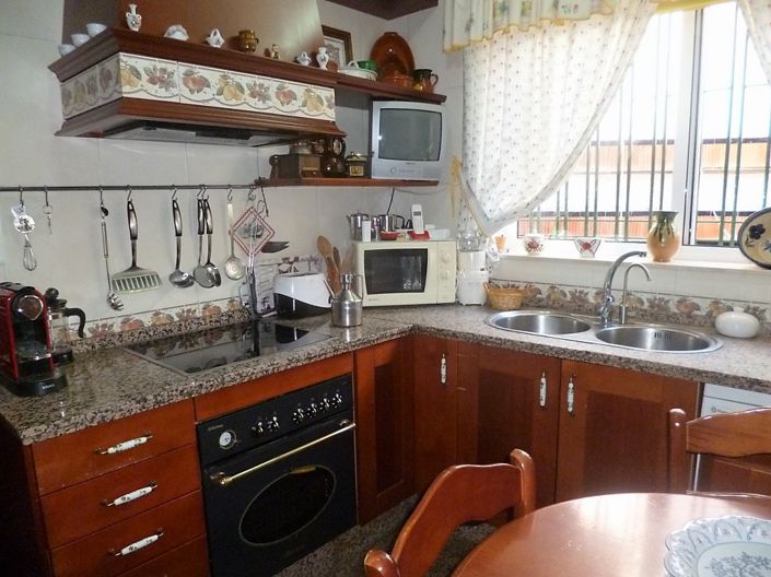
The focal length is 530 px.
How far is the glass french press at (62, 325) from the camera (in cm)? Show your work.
Endpoints: (54, 287), (64, 364)
Physical size ≈ 25.0 cm
Apparent size = √((64 − 54)² + (364 − 287)²) = 78 px
Distance from the camera = focal length × physical size ÷ apparent size = 530 × 25.0 ÷ 78 = 169.9 cm
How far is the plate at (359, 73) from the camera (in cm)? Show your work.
Endpoints: (338, 69), (376, 76)
Physical size ≈ 15.4 cm
Apparent size = √((376 − 338)² + (76 − 69)²) = 39 px
Distance from the camera = focal length × physical size ÷ apparent size = 530 × 15.4 ÷ 39 = 209.3 cm
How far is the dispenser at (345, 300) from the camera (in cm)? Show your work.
Endpoints: (347, 273), (347, 328)
Physical size ≈ 22.1 cm
Apparent size = 328 − 273 = 55 px
Distance from the camera = focal length × physical size ÷ apparent size = 530 × 22.1 ÷ 55 = 213.0 cm
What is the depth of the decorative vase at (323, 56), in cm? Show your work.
Endpoints: (322, 46), (322, 69)
Physical size ≈ 8.1 cm
Apparent size = 69 − 46 = 23 px
Distance from the camera = focal length × physical size ÷ apparent size = 530 × 8.1 ÷ 23 = 186.7 cm
